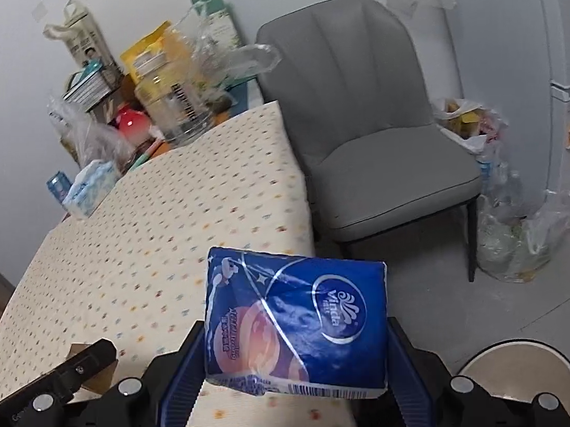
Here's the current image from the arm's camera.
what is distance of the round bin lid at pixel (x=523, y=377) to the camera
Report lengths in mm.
444 millimeters
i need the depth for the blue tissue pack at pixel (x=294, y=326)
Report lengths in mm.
112 millimeters
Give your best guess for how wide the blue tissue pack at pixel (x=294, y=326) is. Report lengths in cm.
6.8 centimeters
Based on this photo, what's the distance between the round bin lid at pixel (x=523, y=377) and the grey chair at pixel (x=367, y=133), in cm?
84.6 centimeters
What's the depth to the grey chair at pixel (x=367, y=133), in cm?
99.8 centimeters
